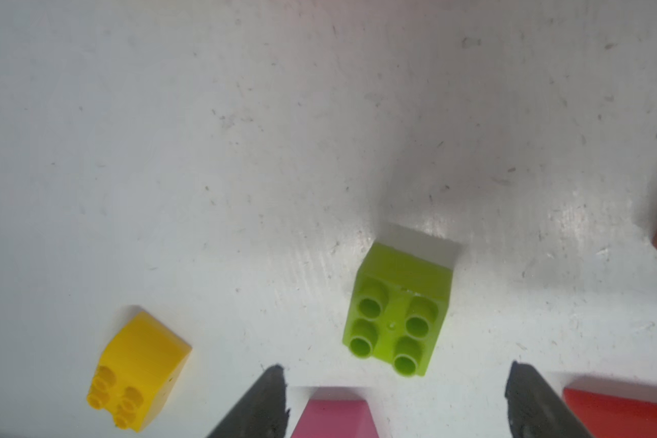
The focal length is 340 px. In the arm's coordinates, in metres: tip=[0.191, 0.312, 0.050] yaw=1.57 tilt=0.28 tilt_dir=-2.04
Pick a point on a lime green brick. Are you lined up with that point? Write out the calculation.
Lime green brick: at (401, 293)
Where the gripper would land: (402, 324)
Offset right in the image ≈ -0.001 m
Offset up in the image ≈ 0.009 m
Image right, in the arm's axes = (cos(yaw), sin(yaw)) = (cos(1.57), sin(1.57)) = (0.001, 1.000)
Image up, in the arm's axes = (-sin(yaw), cos(yaw)) = (-1.000, 0.001)
Move = offset right × image right + offset up × image up = -0.001 × (0.001, 1.000) + 0.009 × (-1.000, 0.001) = (-0.009, -0.001) m
Goal = tip + move = (0.191, 0.312) + (-0.009, -0.001) = (0.182, 0.311) m
Distance to move = √((-0.009)² + (-0.001)²) = 0.009 m
Lined up (within 0.02 m)? 0.009 < 0.02, so yes
